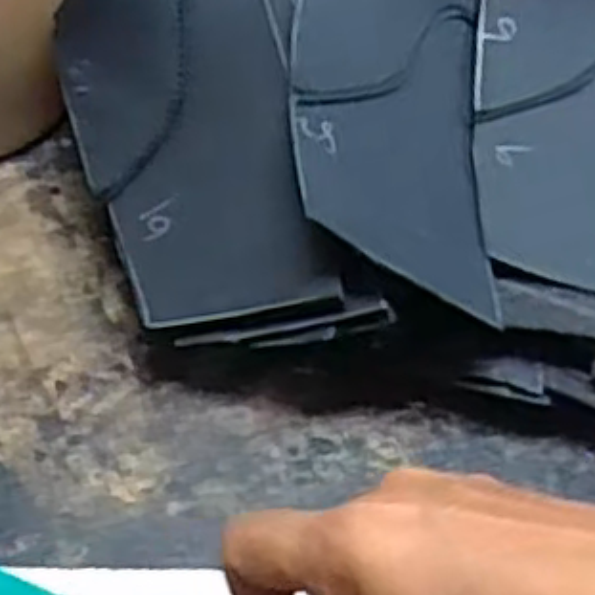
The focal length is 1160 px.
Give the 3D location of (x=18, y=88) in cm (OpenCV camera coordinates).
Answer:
(-11.6, -8.7, 48.0)

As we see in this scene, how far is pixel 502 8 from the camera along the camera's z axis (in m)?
0.450

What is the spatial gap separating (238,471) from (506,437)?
0.313ft

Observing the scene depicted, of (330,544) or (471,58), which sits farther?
(471,58)

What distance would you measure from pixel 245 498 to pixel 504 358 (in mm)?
100

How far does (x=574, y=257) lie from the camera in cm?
40.8

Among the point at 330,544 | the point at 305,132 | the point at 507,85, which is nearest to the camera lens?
the point at 330,544

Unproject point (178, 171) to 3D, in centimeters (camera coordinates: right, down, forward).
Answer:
(-4.3, -4.6, 42.3)

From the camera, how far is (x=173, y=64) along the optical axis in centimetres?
42.8

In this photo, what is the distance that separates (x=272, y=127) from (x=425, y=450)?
0.411ft

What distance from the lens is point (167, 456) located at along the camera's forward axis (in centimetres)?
40.0

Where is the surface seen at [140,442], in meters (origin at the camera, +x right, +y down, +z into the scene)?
(-0.055, 0.051, 0.404)

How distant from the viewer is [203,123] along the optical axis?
0.424 m

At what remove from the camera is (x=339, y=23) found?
42.3 centimetres

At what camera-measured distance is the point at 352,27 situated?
0.426 metres

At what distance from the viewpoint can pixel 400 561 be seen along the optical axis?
0.860 ft

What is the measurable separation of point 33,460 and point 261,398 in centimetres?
8.4

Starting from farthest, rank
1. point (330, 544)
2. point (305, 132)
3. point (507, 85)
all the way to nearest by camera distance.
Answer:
point (507, 85), point (305, 132), point (330, 544)

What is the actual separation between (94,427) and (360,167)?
130mm

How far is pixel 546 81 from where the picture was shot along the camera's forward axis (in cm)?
44.0

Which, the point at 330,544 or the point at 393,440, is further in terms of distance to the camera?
the point at 393,440

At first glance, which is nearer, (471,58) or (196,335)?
(196,335)

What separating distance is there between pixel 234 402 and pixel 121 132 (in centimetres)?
10.9
